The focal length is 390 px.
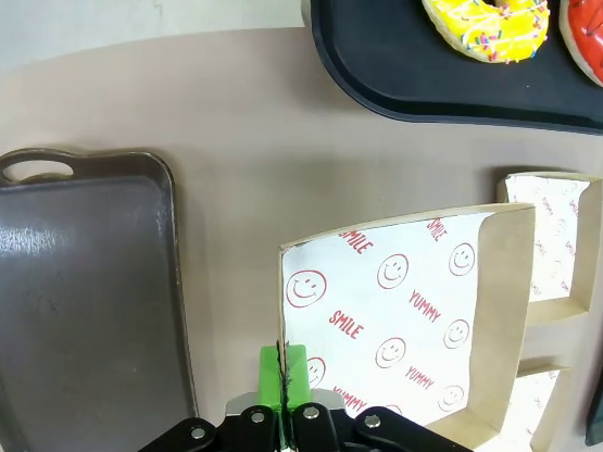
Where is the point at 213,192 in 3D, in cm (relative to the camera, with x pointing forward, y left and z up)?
(32.5, 7.4, 2.8)

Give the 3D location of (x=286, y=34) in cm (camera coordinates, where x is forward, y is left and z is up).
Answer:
(30.8, 1.3, 16.4)

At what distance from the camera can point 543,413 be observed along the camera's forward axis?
0.380m

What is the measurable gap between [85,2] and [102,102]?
0.110 m

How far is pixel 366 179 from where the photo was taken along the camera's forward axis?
0.329 metres

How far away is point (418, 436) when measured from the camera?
84 mm

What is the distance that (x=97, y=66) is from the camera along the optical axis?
303 millimetres

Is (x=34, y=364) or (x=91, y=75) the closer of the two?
(x=91, y=75)

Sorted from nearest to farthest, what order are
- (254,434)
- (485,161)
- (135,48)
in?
1. (254,434)
2. (135,48)
3. (485,161)

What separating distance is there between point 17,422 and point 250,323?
1.124ft

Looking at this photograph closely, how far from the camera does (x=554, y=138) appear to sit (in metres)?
0.331

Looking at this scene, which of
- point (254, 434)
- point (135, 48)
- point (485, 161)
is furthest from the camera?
point (485, 161)

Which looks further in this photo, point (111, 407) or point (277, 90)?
point (111, 407)

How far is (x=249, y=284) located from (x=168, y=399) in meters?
0.149

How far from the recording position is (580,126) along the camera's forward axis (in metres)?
0.307

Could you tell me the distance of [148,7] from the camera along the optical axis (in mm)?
299

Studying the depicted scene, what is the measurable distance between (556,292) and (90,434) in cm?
53.8

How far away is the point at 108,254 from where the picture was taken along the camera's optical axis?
32.6cm

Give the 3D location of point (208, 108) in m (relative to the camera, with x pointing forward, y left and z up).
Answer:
(0.314, 0.078, 0.099)

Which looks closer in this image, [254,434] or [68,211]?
[254,434]

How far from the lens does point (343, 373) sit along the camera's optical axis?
15.8 cm

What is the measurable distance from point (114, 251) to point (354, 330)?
25.6cm

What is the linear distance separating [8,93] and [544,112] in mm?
516
